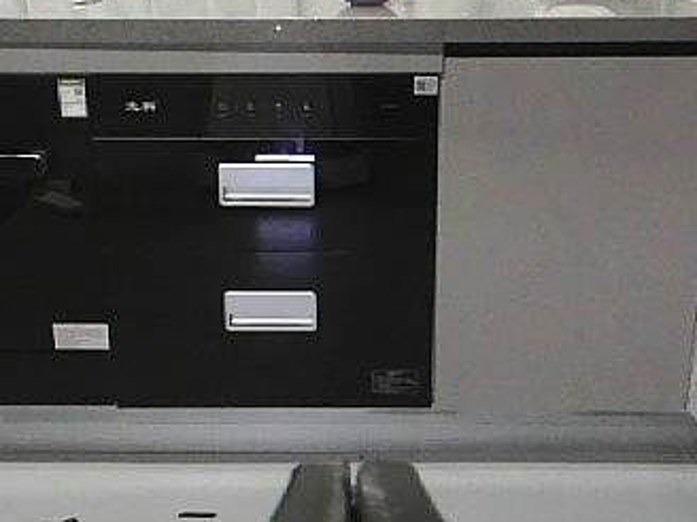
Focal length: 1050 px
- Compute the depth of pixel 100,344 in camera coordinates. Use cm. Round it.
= 191
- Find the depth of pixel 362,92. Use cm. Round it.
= 174
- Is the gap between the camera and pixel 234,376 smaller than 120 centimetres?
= no
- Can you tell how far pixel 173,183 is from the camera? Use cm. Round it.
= 180
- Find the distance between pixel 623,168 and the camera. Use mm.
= 1759
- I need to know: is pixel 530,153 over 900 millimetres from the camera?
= yes
